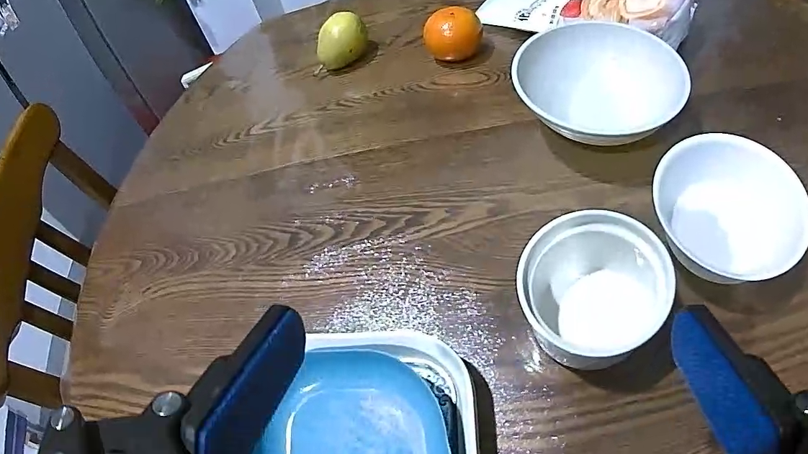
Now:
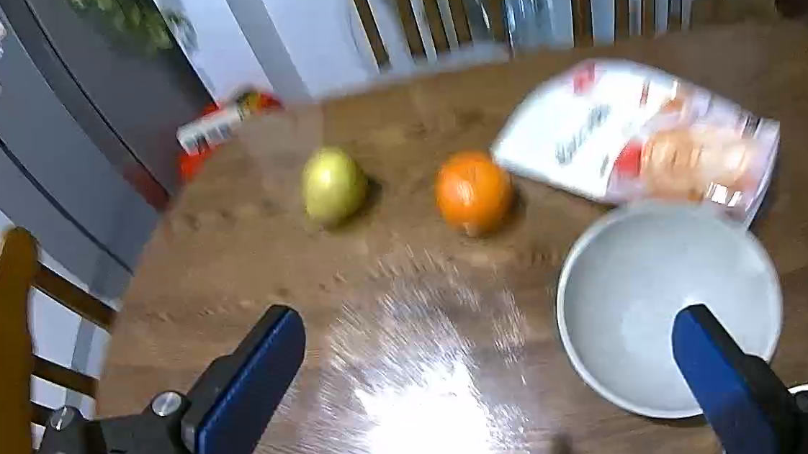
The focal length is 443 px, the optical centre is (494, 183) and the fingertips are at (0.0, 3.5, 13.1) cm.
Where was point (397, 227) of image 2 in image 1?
[390, 67]
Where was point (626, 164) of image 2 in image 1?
[570, 9]
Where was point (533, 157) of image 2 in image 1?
[501, 20]
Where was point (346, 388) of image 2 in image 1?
[339, 172]
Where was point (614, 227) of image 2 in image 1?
[557, 32]
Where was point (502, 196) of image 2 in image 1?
[476, 31]
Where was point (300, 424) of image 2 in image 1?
[294, 205]
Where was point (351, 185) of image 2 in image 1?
[356, 36]
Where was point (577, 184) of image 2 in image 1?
[533, 28]
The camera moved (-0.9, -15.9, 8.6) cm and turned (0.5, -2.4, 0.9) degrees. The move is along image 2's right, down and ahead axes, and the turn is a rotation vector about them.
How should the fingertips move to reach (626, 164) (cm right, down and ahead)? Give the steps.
Same point in image 1: (570, 9)
Lens distortion: too large to triangulate
Depth ≈ 33.6 cm
Right of the camera ≈ 10.4 cm
Down from the camera ≈ -1.5 cm
Offset = (right, down, depth) − fingertips = (10.4, -1.5, 33.6) − (0.0, 3.5, 13.1) = (10.4, -5.0, 20.5) cm
Between the fingers? no
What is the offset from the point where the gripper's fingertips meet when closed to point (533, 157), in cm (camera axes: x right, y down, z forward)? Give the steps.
Same point in image 1: (501, 20)
Lens distortion: too large to triangulate
Depth ≈ 38.4 cm
Right of the camera = (x − centre x) × depth ÷ focal length = (533 − 494) × 38.4 ÷ 443 = 3.4 cm
Down from the camera = (y − centre y) × depth ÷ focal length = (157 − 183) × 38.4 ÷ 443 = -2.3 cm
Offset = (right, down, depth) − fingertips = (3.4, -2.3, 38.4) − (0.0, 3.5, 13.1) = (3.4, -5.8, 25.3) cm
Between the fingers? no
